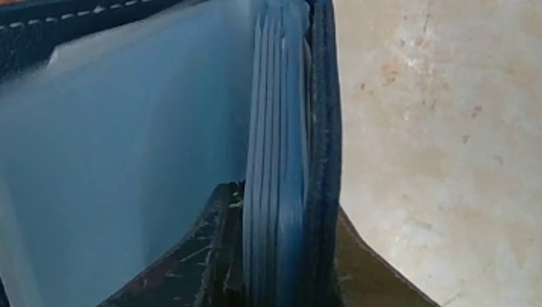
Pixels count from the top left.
Query: what's the real distance the point at x=160, y=67 to the point at x=474, y=268
(in inches) Format: JSON
Result: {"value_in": 8.7}
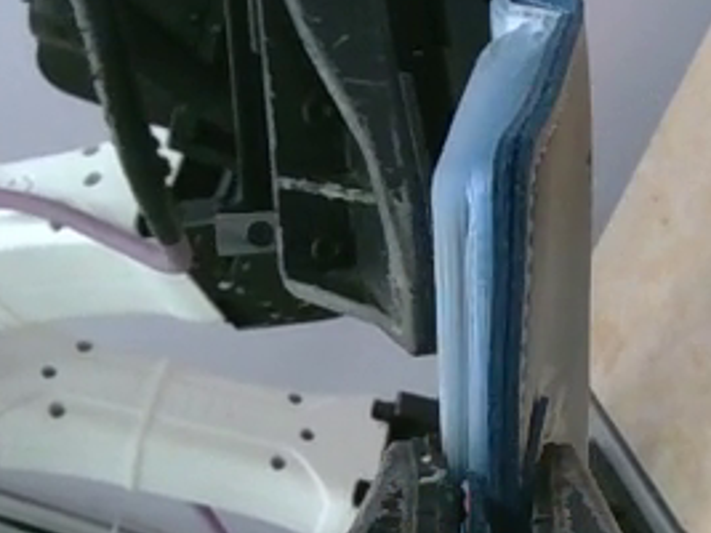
Query: what's the real distance the point at x=203, y=275 to the point at x=91, y=187
(in inches) Format: JSON
Result: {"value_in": 2.2}
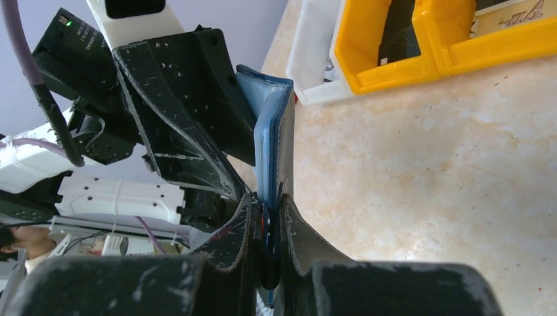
Query: what's the real distance the point at x=93, y=234 to the point at x=113, y=180
(in inches) Format: JSON
Result: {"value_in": 15.2}
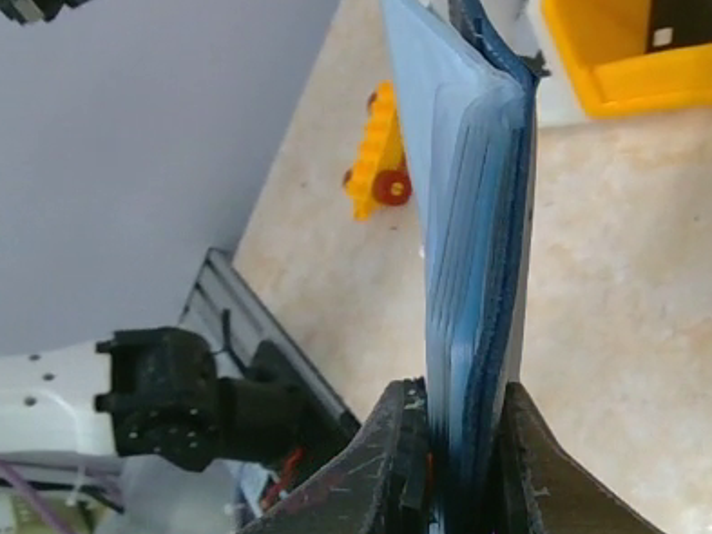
Query: what's the real distance the point at x=113, y=17 to the point at x=312, y=299
(in inches) Format: JSON
Result: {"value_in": 13.1}
